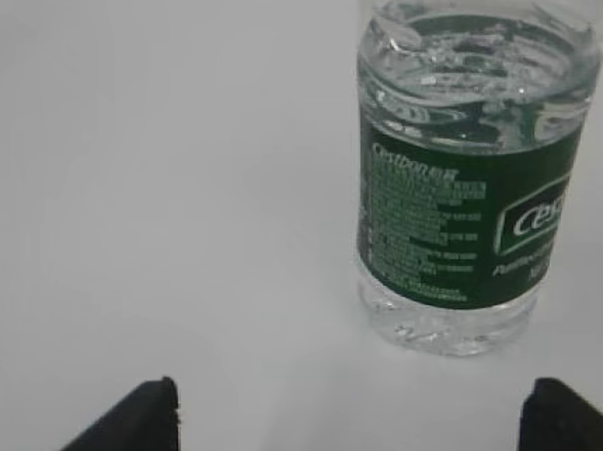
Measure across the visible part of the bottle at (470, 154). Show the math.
Real size ≈ 5.4 cm
Edges: (362, 154), (575, 154)
Size in pixels = 575 - 362 = 213 px
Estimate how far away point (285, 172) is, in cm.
29.0
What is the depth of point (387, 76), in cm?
16.1
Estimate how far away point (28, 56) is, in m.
0.36
